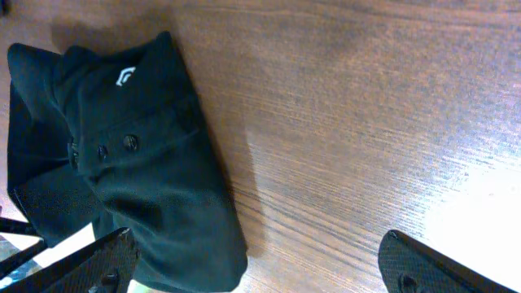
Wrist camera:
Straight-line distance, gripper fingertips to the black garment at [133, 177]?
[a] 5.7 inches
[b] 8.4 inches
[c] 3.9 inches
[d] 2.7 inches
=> a
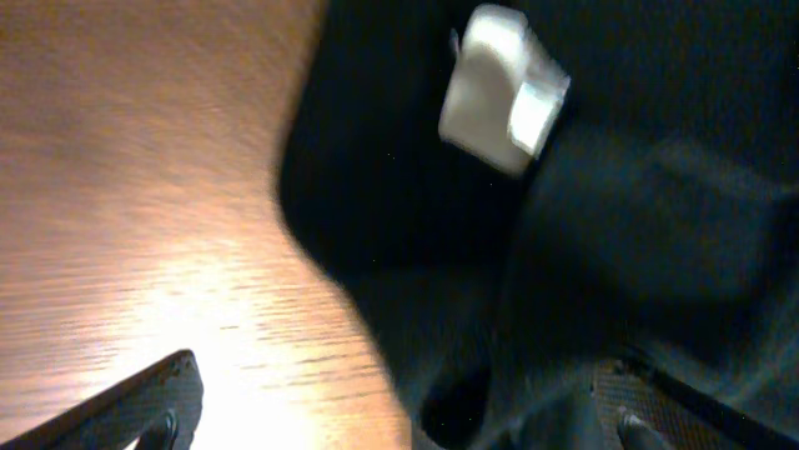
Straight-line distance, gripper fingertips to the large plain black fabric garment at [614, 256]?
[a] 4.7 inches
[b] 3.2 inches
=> b
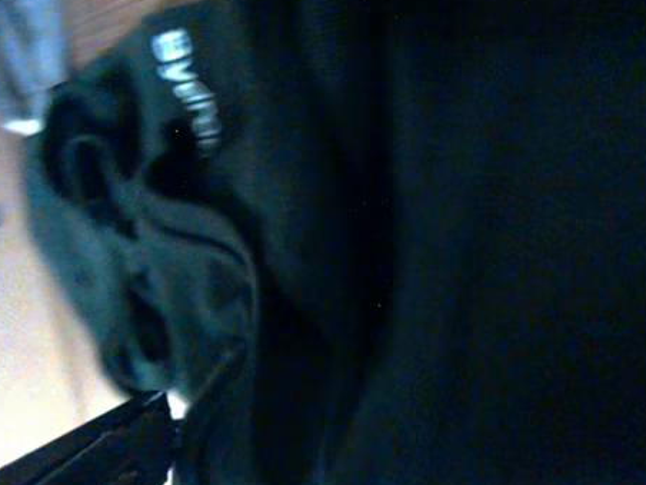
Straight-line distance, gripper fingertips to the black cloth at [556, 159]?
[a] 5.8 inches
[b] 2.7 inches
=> b
